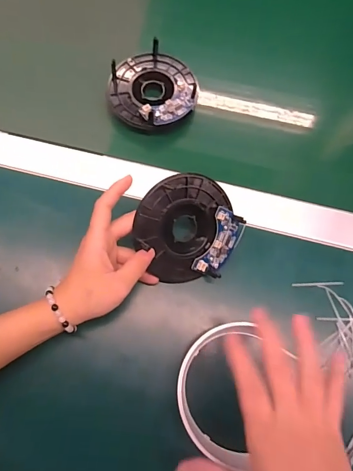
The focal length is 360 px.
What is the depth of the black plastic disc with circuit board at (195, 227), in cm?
33.7
